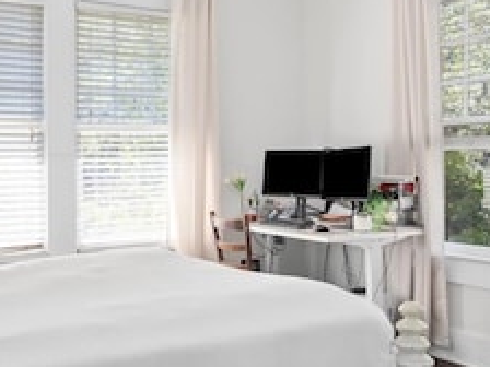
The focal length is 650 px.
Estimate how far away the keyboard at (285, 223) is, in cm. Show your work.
Opposite edges: (261, 219), (314, 226)
Real size ≈ 34.2 cm
Apparent size = √((314 − 261)² + (226 − 219)²) = 53 px
Depth = focal length × real size ÷ apparent size = 650 × 34.2 ÷ 53 = 419.4 cm
